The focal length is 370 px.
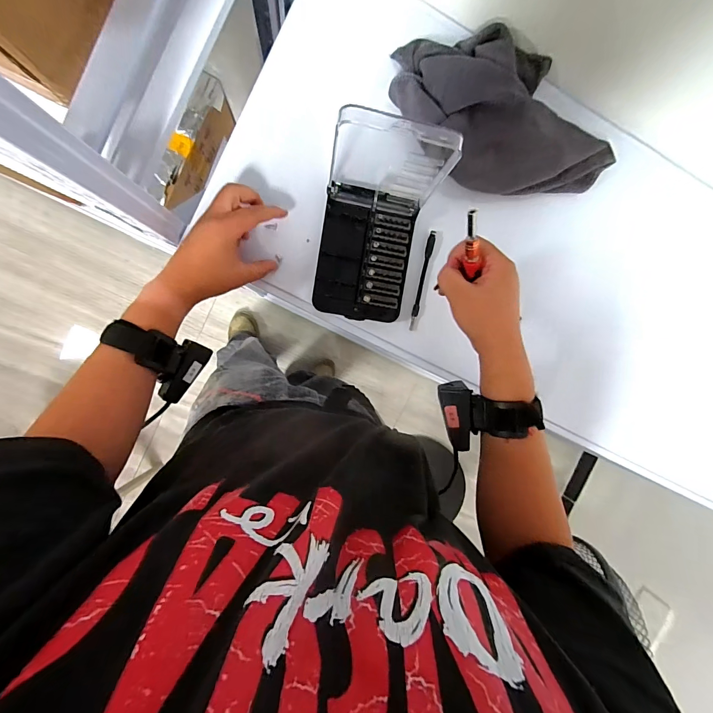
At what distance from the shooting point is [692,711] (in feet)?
3.29

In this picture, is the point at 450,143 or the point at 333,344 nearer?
the point at 450,143

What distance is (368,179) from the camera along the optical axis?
17.89 inches

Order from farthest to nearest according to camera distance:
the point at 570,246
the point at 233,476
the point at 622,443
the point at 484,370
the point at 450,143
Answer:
the point at 622,443, the point at 570,246, the point at 484,370, the point at 450,143, the point at 233,476

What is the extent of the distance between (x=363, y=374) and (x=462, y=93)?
1081mm

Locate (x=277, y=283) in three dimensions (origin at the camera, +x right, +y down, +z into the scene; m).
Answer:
(-0.097, -0.089, 0.455)

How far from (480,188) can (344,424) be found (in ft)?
1.09

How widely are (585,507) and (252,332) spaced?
1321 millimetres

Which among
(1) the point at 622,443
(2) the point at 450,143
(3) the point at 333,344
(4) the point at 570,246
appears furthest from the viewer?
(3) the point at 333,344

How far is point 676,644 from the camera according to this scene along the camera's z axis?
1.03 m

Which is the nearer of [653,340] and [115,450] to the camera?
[115,450]

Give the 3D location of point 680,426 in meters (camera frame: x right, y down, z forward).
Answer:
(0.807, 0.175, 0.924)

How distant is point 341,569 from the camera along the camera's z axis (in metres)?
0.23

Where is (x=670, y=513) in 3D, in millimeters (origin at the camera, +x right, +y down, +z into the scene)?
(863, 432, 1020)

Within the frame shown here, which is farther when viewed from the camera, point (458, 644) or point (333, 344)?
point (333, 344)

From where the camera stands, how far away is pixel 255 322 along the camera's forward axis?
52.11 inches

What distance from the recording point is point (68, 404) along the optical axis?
31.6 cm

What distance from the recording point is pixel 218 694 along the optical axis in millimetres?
146

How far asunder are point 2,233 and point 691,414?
209.4 centimetres

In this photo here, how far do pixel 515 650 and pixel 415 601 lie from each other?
67mm

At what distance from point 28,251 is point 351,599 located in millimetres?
1581

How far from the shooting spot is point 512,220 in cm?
48.4

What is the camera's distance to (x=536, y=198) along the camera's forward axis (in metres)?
0.48
